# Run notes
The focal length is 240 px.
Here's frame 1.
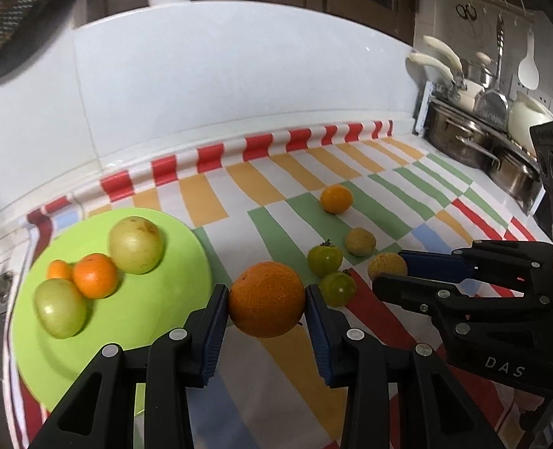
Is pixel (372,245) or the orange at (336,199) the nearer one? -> pixel (372,245)
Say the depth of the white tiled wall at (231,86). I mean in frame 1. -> 0.284 meters
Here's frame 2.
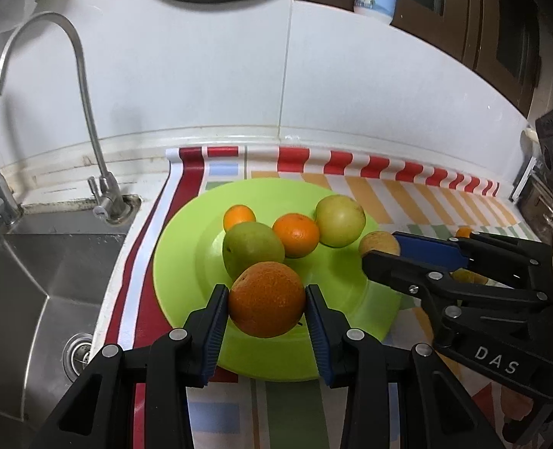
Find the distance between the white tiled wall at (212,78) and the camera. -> 0.252 meters
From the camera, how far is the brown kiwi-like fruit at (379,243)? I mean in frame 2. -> 0.145 meters
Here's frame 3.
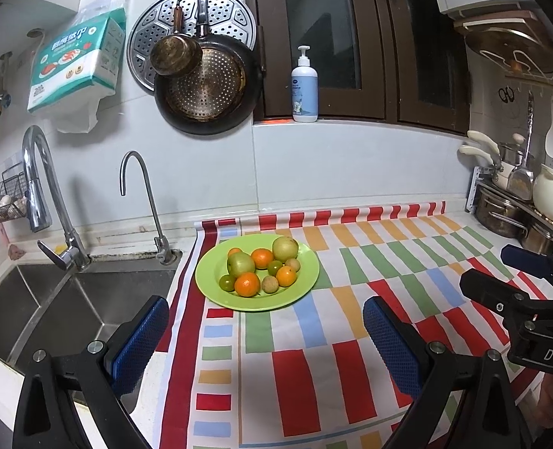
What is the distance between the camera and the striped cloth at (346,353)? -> 0.263 meters
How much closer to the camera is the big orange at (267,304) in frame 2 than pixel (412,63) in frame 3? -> 0.389 meters
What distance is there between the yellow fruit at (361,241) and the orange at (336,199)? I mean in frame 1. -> 0.063 meters
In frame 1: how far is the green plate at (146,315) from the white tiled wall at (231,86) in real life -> 0.298 meters
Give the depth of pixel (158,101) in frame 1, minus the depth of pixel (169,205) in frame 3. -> -0.293 meters
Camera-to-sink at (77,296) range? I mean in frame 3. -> 0.438 meters
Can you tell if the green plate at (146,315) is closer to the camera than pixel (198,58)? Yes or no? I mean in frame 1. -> yes
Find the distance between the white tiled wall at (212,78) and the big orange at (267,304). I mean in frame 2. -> 0.281 meters
